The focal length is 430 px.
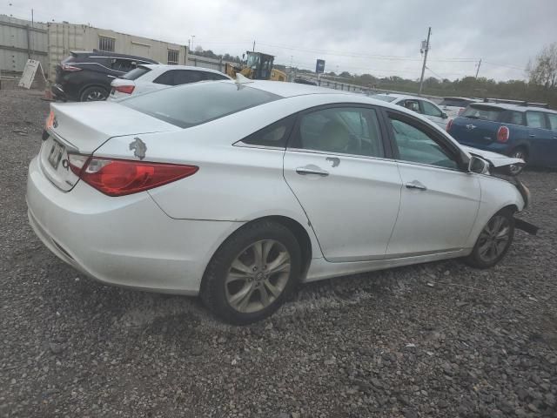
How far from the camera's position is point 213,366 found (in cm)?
241

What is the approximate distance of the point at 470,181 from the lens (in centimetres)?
378

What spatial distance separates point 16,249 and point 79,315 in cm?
118

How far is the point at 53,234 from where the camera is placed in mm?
2398

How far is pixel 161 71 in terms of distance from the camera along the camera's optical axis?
9.55 meters

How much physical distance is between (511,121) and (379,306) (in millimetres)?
8781

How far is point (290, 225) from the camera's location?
8.92ft

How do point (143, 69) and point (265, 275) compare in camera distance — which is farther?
point (143, 69)

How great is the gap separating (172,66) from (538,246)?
8247mm

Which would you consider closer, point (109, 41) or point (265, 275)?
point (265, 275)

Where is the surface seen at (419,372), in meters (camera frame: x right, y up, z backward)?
(0.84, -0.97, -2.55)

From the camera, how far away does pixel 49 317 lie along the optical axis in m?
2.63

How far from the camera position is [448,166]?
368 centimetres

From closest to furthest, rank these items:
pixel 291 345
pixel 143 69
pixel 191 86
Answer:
pixel 291 345 → pixel 191 86 → pixel 143 69

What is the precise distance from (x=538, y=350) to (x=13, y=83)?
2276cm

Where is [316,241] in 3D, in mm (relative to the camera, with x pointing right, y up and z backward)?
(250, -216, -2836)

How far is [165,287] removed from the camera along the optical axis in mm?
2398

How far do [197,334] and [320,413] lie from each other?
2.90 ft

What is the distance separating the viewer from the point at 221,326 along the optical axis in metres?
2.73

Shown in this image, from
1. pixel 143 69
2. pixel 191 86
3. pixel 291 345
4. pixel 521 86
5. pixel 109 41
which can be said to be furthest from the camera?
pixel 521 86

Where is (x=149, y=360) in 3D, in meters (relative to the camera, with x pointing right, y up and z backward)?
(-0.72, -0.84, -2.39)

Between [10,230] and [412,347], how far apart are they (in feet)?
11.3
